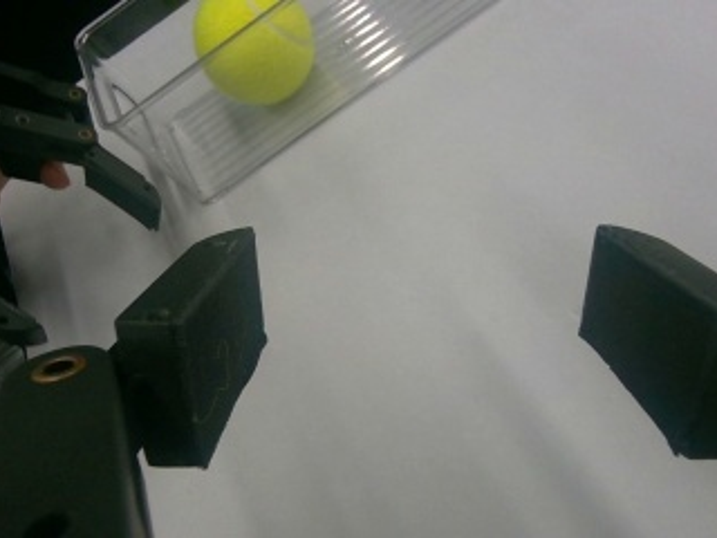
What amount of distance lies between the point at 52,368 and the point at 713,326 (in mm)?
97

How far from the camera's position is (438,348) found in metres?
0.20

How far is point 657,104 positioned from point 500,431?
163 mm

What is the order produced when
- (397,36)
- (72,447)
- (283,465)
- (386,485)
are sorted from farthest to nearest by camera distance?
(397,36) > (283,465) > (386,485) > (72,447)

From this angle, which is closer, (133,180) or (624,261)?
(624,261)

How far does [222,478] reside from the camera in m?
0.21

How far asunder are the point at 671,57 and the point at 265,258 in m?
0.22

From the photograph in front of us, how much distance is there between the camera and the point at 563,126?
0.743ft

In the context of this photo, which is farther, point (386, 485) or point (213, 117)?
point (213, 117)

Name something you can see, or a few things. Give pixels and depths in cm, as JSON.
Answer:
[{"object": "ball", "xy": [254, 45], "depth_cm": 25.2}]

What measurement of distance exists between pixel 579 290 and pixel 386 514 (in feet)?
0.38

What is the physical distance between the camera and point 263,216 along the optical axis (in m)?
0.28

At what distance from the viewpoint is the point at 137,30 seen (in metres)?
0.30

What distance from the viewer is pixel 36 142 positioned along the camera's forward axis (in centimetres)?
21.9

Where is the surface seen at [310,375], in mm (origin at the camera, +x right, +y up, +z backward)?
(-21, -48, -220)

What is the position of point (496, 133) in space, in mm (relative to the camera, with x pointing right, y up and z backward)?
(69, 68, -240)

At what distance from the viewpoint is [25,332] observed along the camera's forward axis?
18.6 centimetres

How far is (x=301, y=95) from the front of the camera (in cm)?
30.8
